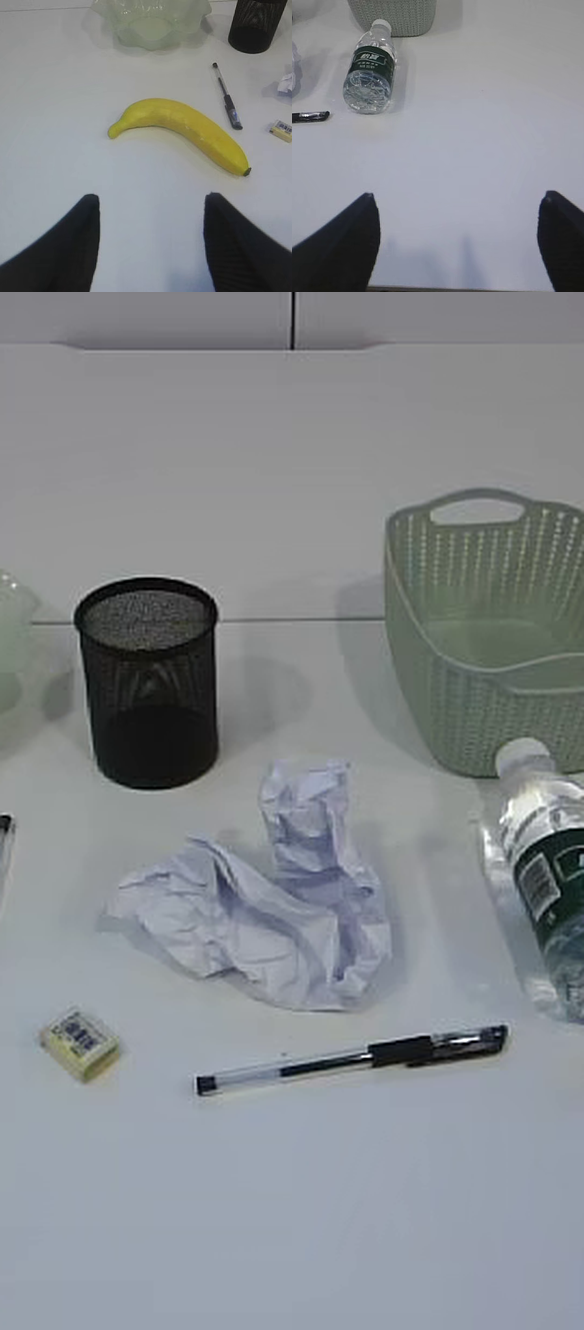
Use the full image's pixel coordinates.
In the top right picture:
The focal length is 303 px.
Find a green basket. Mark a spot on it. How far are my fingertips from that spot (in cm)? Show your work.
Where the fingertips would meet: pixel (457, 200), depth ≈ 12.1 cm
Green basket: pixel (394, 15), depth ≈ 50.4 cm
Forward = object depth − fingertip depth = 50.4 − 12.1 = 38.3 cm
Right of the fingertips ≈ -10.8 cm
Down from the fingertips ≈ -22.5 cm
Total distance = √(forward² + right² + down²) = √(38.3² + (-10.8)² + (-22.5)²) = 45.7 cm
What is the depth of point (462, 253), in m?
0.318
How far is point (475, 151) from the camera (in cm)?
39.7
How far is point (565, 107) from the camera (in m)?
0.448
